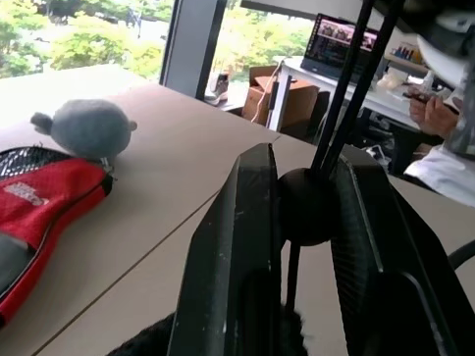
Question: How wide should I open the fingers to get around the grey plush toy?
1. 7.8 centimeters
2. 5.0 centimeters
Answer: 1. 7.8 centimeters

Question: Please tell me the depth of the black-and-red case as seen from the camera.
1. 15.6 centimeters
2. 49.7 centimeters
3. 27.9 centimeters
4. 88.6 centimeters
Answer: 3. 27.9 centimeters

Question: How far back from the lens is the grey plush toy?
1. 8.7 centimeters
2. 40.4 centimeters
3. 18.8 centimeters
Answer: 2. 40.4 centimeters

